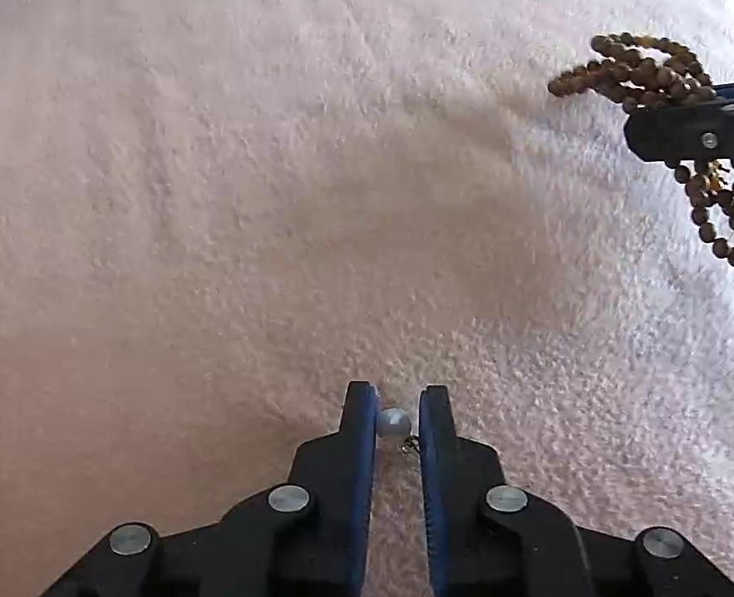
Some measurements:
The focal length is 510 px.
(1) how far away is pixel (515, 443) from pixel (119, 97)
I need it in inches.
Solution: 7.7
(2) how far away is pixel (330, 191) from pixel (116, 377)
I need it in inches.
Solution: 3.5
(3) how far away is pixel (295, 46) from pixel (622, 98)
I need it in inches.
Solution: 5.4
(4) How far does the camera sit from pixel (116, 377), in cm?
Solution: 13.2
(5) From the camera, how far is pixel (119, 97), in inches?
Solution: 7.2
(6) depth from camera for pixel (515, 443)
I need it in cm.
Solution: 13.2
